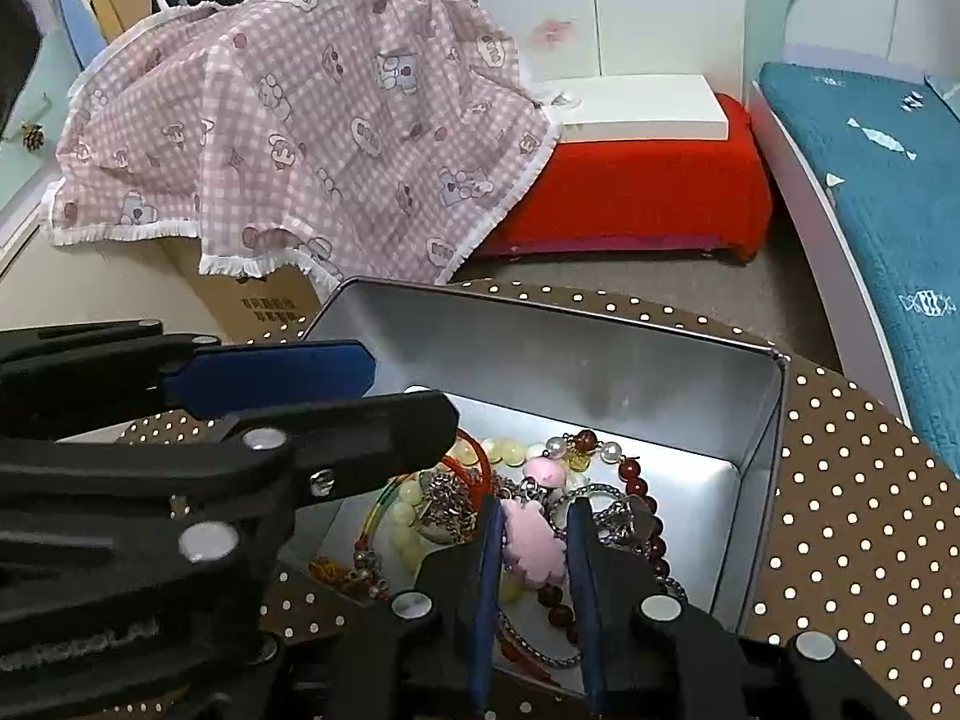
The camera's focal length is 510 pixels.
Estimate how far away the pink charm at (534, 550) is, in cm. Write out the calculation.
Real span ≈ 2.3 cm
Edges: (532, 501), (537, 587)
Span in the image = √((537 - 532)² + (587 - 501)²) = 86 px
Depth = focal length × real span / span in the image = 510 × 2.3 / 86 = 13.6 cm
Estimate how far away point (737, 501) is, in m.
0.162
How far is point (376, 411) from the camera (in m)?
0.097
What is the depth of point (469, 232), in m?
1.036
